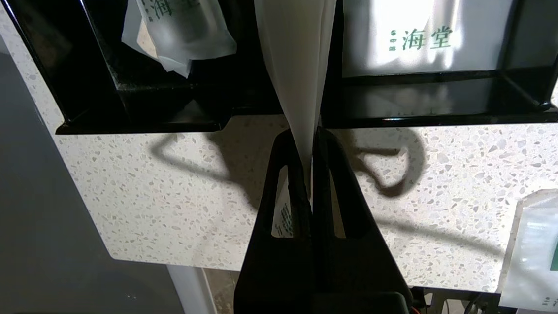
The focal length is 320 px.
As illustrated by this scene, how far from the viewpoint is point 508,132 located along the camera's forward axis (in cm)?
16.9

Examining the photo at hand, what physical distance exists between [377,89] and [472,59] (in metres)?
0.042

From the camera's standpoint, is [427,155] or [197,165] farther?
[197,165]

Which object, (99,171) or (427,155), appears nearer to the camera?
(427,155)

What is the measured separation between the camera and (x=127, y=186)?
0.238m

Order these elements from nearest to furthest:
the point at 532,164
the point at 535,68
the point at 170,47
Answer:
the point at 535,68 → the point at 170,47 → the point at 532,164

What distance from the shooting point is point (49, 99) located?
0.687 feet

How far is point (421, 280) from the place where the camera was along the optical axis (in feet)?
0.773

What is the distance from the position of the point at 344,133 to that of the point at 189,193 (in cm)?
11.8

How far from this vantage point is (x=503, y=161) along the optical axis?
0.582 ft

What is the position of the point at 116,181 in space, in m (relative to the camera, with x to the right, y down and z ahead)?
(-0.121, 0.018, 0.237)

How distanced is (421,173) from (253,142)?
10.3 cm

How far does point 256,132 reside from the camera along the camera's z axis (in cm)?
19.4

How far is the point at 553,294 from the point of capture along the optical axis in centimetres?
20.3

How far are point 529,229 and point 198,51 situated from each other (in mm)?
211

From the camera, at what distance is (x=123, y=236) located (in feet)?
0.896

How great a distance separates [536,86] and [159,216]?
24.1 cm

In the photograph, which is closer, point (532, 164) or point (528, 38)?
point (528, 38)

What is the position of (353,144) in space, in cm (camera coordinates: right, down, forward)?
(4.4, -0.7, 18.8)

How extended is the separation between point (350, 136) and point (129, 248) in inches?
8.58

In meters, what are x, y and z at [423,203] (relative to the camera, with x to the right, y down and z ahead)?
(0.090, 0.029, 0.200)

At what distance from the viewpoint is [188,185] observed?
0.226 meters

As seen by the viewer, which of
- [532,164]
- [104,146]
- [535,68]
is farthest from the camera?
[104,146]
